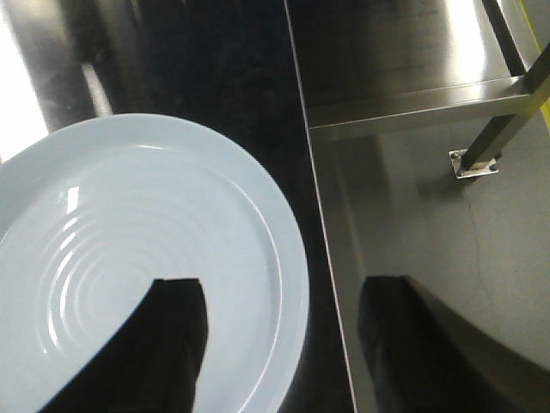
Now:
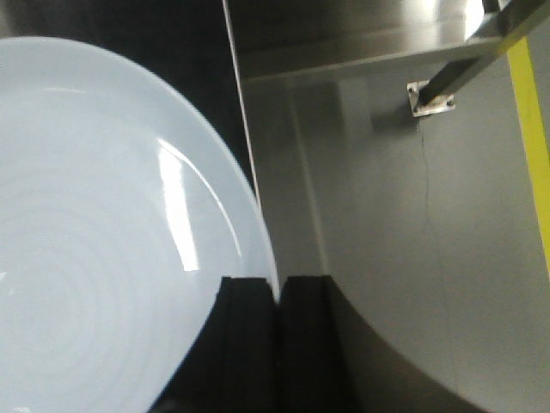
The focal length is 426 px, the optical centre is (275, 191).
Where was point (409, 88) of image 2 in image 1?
[451, 154]
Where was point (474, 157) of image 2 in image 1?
[524, 221]
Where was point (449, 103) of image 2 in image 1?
[491, 168]
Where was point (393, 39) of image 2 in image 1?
[429, 96]
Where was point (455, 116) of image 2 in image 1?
[499, 180]
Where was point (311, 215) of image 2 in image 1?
[358, 274]
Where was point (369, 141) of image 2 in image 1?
[415, 205]
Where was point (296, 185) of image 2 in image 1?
[343, 245]
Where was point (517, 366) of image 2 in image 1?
out of view
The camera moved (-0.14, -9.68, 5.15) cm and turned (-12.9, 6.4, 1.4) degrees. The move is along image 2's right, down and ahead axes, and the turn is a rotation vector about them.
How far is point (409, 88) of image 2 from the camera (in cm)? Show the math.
Same point in image 1: (451, 154)
Lens distortion: small
Corrected for the turn = (451, 154) rotated by (12.9, -6.4, -1.4) degrees = (402, 53)
Parallax in y = 53 - 88 = -35 px
Pixels from centre = 53 - 191 = -138 px
Depth = (focal length * move down - pixels from centre * move ahead) / parallax = (426 * (-9.68) - (-138) * 5.15) / (-35) = (-4123.68 - (-710.7)) / (-35) = -3412.98 / (-35) = 97.5 cm
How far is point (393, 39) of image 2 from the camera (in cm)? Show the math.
Same point in image 1: (429, 96)
Lens distortion: small
Corrected for the turn = (429, 96) rotated by (12.9, -6.4, -1.4) degrees = (383, -10)
Parallax in y = -10 - 39 = -49 px
Pixels from centre = -10 - 191 = -201 px
Depth = (focal length * move down - pixels from centre * move ahead) / parallax = (426 * (-9.68) - (-201) * 5.15) / (-49) = (-4123.68 - (-1035.15)) / (-49) = -3088.53 / (-49) = 63.0 cm
